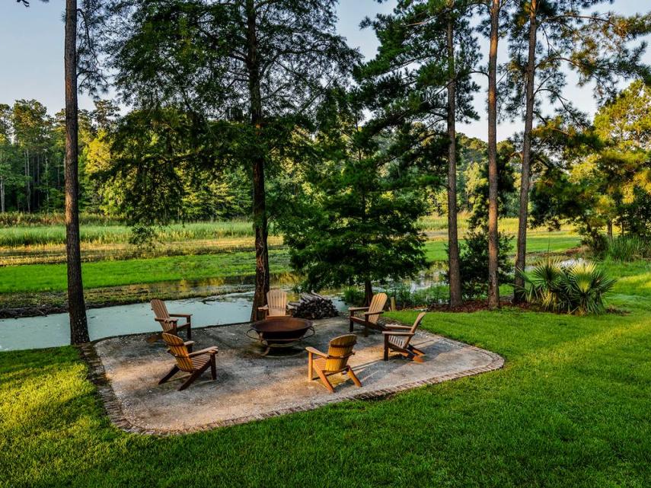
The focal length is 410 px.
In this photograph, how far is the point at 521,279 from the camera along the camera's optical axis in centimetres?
1285

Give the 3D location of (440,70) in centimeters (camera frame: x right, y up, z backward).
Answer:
(300, 453, -1057)

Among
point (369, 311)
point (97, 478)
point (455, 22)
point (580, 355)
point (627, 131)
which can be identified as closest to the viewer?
point (97, 478)

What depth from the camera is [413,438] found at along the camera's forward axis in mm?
4332

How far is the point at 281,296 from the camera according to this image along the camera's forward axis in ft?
31.3

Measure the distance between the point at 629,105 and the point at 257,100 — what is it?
2578cm

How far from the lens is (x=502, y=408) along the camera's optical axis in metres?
5.03

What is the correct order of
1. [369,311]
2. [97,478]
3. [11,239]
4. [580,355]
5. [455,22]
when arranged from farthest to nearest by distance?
1. [11,239]
2. [455,22]
3. [369,311]
4. [580,355]
5. [97,478]

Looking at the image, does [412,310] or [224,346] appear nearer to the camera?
[224,346]

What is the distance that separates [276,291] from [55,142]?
233 ft

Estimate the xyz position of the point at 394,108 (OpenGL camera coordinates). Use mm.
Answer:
(1998, 3948, -11811)

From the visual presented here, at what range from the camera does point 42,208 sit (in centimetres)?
5800

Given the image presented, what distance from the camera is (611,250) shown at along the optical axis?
22955 mm

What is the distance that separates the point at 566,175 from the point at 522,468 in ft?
40.0

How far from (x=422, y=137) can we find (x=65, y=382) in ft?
37.2

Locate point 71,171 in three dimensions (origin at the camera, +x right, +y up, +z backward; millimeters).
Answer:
(-5709, 1624, -9166)

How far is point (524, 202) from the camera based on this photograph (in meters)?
12.5

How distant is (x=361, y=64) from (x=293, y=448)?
9.93 m

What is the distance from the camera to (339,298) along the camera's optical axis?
17636 mm

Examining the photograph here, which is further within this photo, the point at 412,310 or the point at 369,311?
the point at 412,310

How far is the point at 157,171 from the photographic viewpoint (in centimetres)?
1026

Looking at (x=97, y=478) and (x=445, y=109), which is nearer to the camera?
(x=97, y=478)

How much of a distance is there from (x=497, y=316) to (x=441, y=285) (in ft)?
28.5
